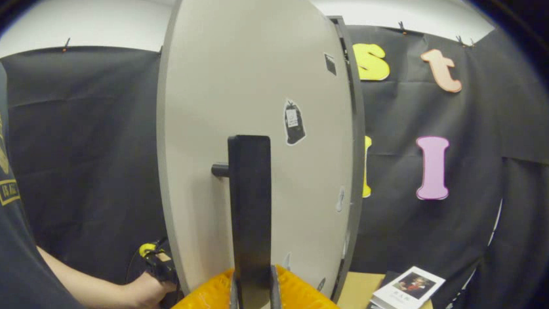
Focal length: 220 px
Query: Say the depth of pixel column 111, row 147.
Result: 71.8 cm
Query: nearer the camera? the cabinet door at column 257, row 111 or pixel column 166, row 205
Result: pixel column 166, row 205
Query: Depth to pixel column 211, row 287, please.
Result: 9.7 cm
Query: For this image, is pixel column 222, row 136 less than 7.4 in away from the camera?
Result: yep
